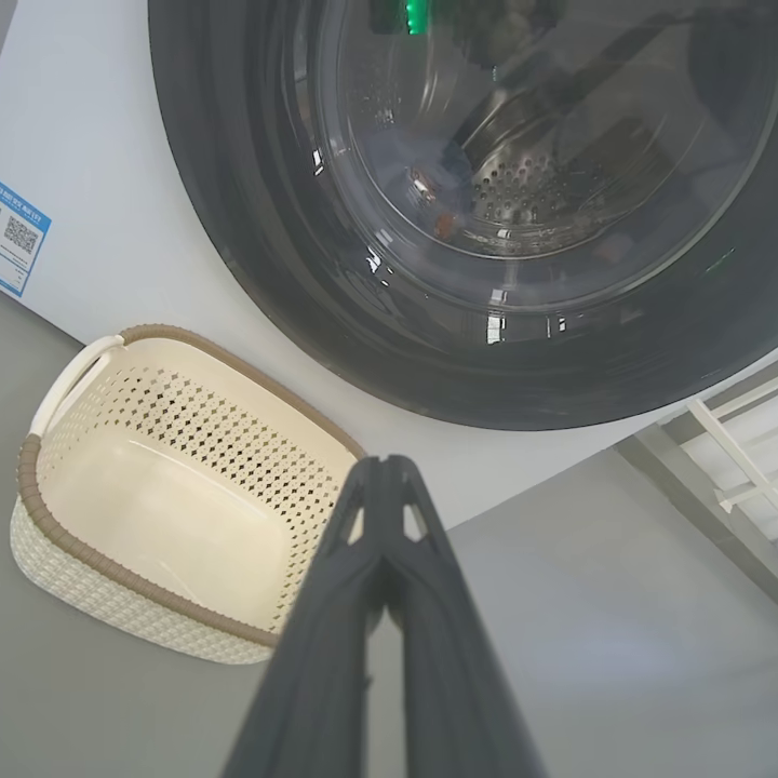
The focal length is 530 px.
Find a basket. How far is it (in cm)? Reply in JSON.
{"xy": [185, 466], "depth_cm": 53.3}
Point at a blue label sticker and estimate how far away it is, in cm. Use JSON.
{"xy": [2, 230], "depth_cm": 43.2}
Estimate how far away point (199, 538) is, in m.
0.505
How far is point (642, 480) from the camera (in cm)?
146.6
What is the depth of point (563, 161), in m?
0.364
